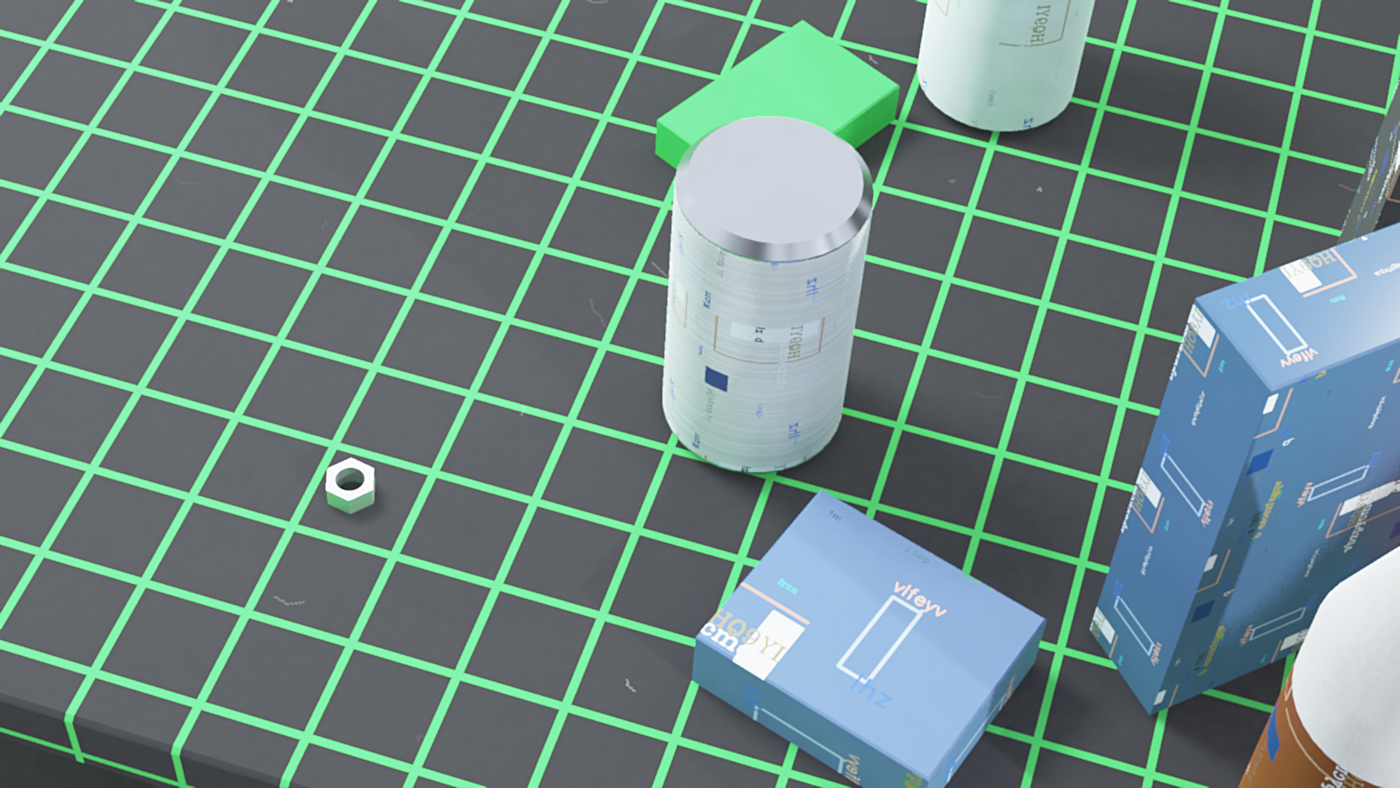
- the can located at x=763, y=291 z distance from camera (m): 0.774
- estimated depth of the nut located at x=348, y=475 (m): 0.842
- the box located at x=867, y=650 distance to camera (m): 0.777
